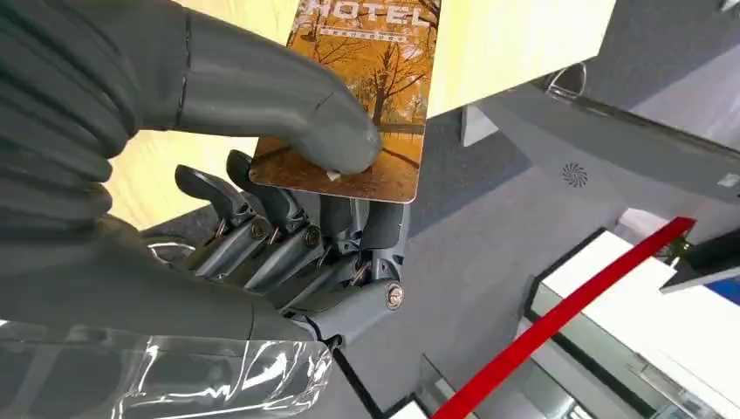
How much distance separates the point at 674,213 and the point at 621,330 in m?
2.083

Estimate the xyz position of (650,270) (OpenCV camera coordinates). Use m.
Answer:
(2.331, 0.479, 3.114)

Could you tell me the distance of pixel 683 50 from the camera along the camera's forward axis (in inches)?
100.03

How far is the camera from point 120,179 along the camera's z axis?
24.2 cm

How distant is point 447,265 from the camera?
7.174 ft

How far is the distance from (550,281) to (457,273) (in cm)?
126.4

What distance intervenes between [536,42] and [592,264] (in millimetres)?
3347

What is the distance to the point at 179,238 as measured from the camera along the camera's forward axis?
1.156m

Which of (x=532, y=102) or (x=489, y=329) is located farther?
(x=489, y=329)

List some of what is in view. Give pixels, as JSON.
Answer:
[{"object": "orange hotel card", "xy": [366, 96]}]

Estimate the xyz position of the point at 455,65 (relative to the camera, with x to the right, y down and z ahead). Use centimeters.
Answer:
(8.2, -14.1, 36.0)

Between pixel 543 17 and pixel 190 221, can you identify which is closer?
pixel 543 17

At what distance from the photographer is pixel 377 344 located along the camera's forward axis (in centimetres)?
221.4

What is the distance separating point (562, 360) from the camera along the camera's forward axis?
3.413 meters

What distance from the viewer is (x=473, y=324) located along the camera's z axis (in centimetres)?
290.9

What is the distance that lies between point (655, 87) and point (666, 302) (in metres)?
1.607

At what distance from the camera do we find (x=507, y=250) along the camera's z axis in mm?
2553

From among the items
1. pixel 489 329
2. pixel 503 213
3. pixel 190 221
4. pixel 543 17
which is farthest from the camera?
pixel 489 329
